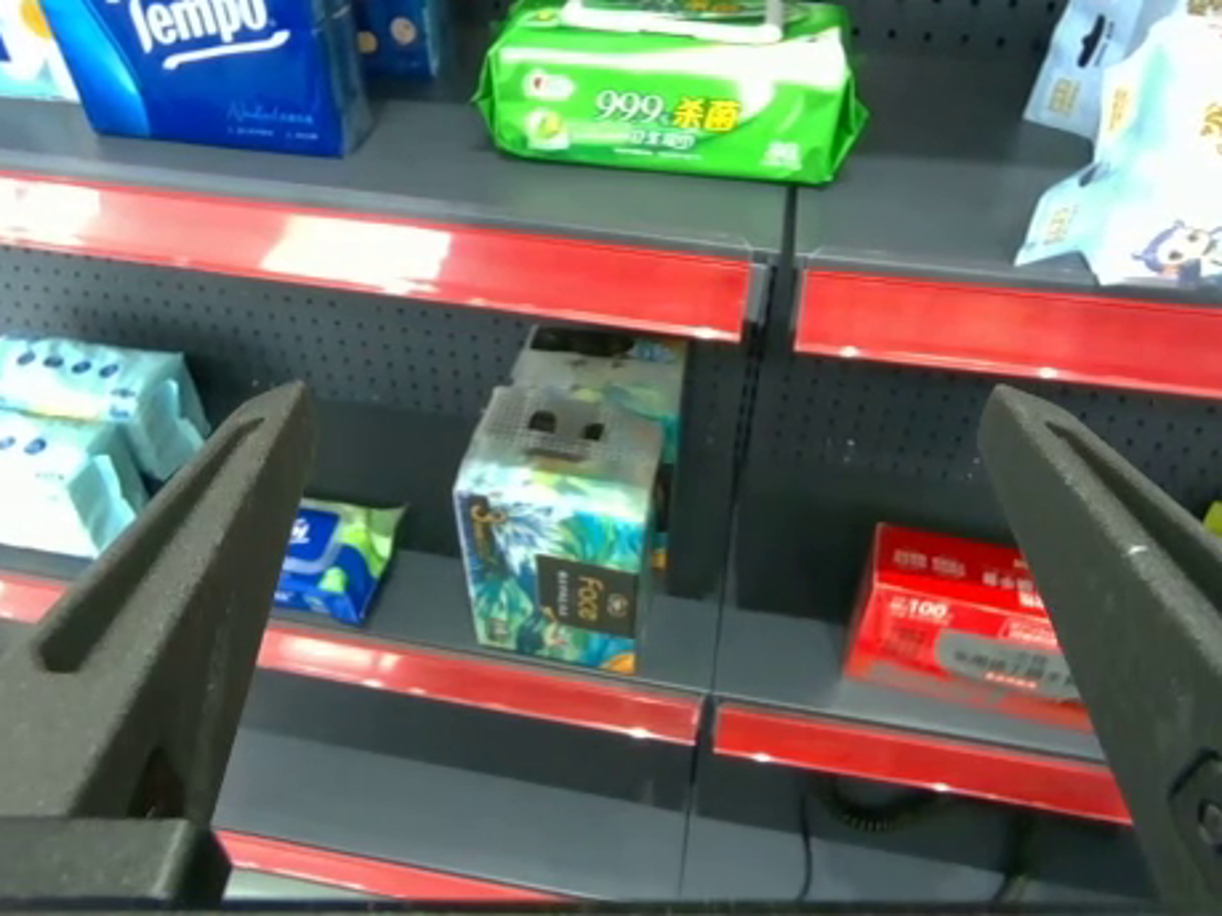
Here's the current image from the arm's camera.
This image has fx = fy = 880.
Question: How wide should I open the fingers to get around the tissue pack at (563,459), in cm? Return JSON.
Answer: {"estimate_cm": 12.4}

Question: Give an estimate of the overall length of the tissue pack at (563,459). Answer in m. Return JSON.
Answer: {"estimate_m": 0.193}

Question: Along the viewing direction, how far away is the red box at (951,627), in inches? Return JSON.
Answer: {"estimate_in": 24.3}

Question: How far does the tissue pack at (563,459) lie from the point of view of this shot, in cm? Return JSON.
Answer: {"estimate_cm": 57.4}

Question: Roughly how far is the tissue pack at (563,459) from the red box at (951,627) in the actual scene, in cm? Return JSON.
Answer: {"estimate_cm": 30.2}

